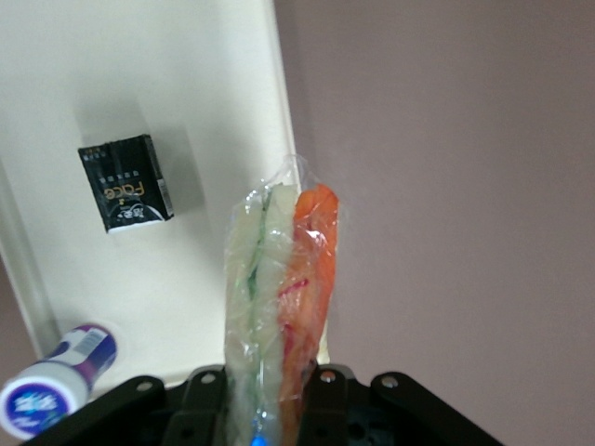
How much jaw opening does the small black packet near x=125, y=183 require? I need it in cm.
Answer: 5.5 cm
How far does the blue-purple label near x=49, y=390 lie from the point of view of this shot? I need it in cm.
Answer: 26.1 cm
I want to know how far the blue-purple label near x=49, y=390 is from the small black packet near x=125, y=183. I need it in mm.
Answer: 164 mm
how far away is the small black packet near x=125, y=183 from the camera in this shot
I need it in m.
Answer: 0.288 m
